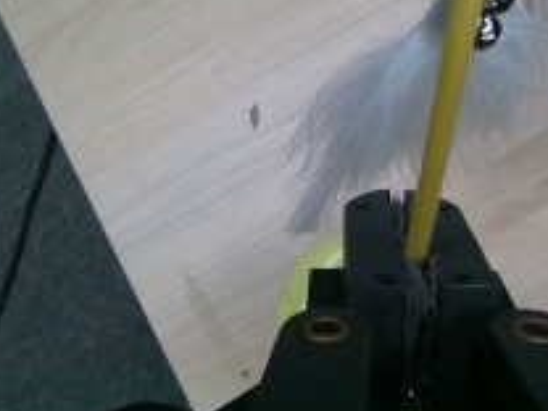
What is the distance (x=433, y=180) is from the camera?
0.302 feet

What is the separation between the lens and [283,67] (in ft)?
1.18

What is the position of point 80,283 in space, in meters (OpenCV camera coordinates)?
(-0.321, 0.131, 1.006)

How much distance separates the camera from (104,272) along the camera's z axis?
100.2cm

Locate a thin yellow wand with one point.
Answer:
(443, 93)

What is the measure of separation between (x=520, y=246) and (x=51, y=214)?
89.5 cm

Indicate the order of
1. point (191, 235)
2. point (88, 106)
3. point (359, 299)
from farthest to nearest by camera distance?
point (88, 106), point (191, 235), point (359, 299)

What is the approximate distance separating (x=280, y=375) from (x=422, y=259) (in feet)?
0.14

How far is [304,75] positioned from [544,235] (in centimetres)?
17.4

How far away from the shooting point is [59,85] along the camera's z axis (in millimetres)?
380

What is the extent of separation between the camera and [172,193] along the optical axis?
353 millimetres

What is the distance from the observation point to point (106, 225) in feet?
1.17

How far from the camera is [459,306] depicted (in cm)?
8.3

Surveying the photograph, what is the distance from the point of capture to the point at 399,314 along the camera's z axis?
8.5cm

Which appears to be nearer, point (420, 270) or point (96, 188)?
point (420, 270)

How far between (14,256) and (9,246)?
2.1cm

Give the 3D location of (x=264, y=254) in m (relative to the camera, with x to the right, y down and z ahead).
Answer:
(-0.004, 0.028, 0.336)
